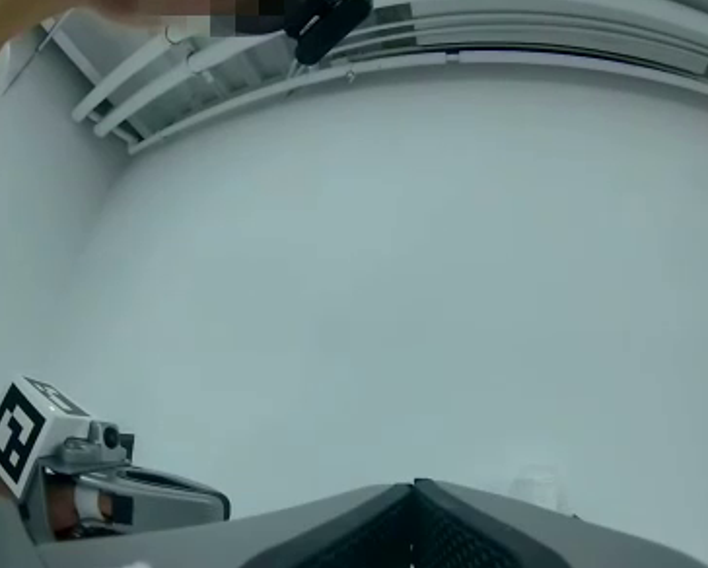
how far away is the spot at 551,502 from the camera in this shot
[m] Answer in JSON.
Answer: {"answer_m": 0.337}
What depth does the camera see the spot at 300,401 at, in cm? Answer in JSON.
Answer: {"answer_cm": 62.0}
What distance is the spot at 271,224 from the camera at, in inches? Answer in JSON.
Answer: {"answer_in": 37.5}
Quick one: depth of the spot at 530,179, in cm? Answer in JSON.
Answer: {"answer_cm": 70.9}
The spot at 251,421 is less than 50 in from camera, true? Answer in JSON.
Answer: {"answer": true}
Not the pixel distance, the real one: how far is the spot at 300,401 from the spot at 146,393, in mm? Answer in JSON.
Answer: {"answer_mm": 596}
